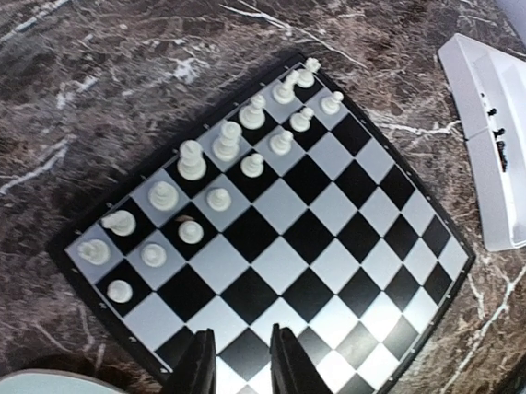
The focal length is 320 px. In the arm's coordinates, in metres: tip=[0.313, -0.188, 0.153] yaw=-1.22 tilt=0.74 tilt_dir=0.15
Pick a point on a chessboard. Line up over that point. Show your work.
Chessboard: at (251, 227)
Going straight down, the gripper lands at: (211, 304)
Error right in the image ≈ 0.030 m
Error up in the image ≈ 0.055 m
Image right, in the arm's axes = (cos(yaw), sin(yaw)) = (cos(-1.22), sin(-1.22)) = (0.344, -0.939)
Image up, in the arm's axes = (-sin(yaw), cos(yaw)) = (0.939, 0.344)
Move = error right × image right + error up × image up = 0.030 × (0.344, -0.939) + 0.055 × (0.939, 0.344) = (0.062, -0.009) m
New position = tip + move = (0.313, -0.188) + (0.062, -0.009) = (0.375, -0.197) m
Length of the move = √(0.062² + (-0.009)²) = 0.063 m
Lined up before moving (within 0.02 m)? 0.063 ≥ 0.02, so no
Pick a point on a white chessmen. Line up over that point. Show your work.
White chessmen: at (120, 221)
Going straight down, the gripper lands at: (211, 304)
Error right in the image ≈ -0.063 m
Error up in the image ≈ 0.056 m
Image right, in the arm's axes = (cos(yaw), sin(yaw)) = (cos(-1.22), sin(-1.22)) = (0.344, -0.939)
Image up, in the arm's axes = (-sin(yaw), cos(yaw)) = (0.939, 0.344)
Move = error right × image right + error up × image up = -0.063 × (0.344, -0.939) + 0.056 × (0.939, 0.344) = (0.031, 0.078) m
New position = tip + move = (0.313, -0.188) + (0.031, 0.078) = (0.344, -0.110) m
Length of the move = √(0.031² + 0.078²) = 0.084 m
Lined up before moving (within 0.02 m)? 0.084 ≥ 0.02, so no
